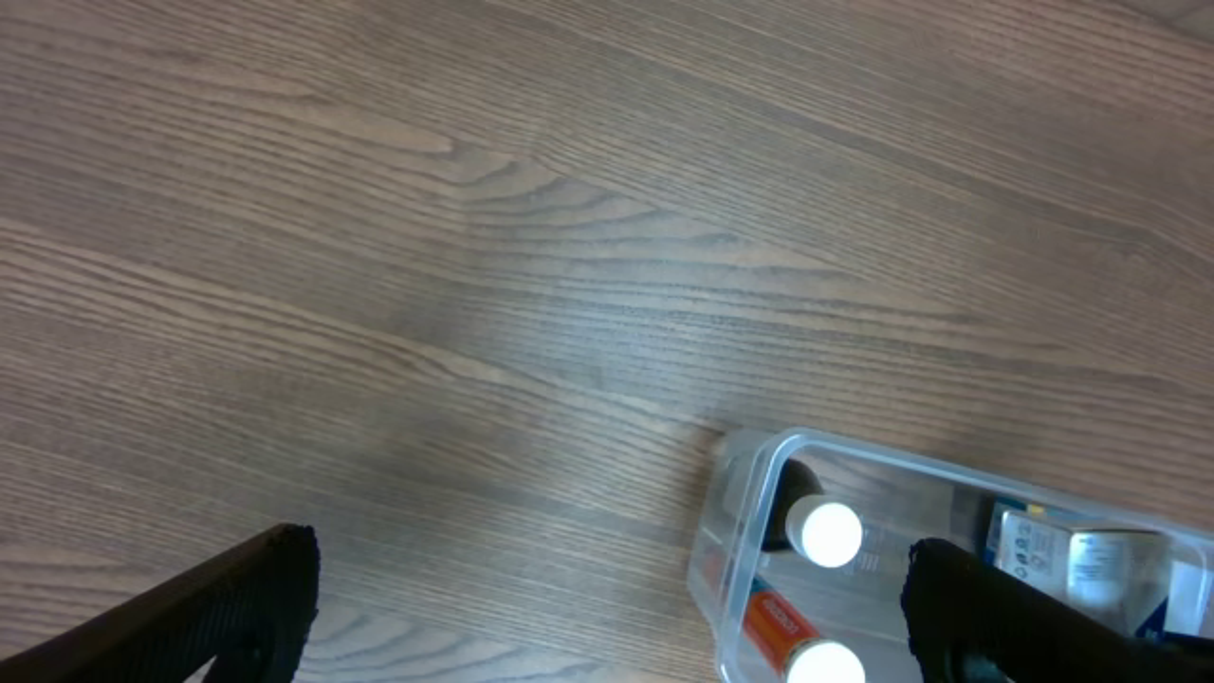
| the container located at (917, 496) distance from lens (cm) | 41.7 |
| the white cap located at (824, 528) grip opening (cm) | 3.4 |
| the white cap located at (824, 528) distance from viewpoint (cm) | 28.1 |
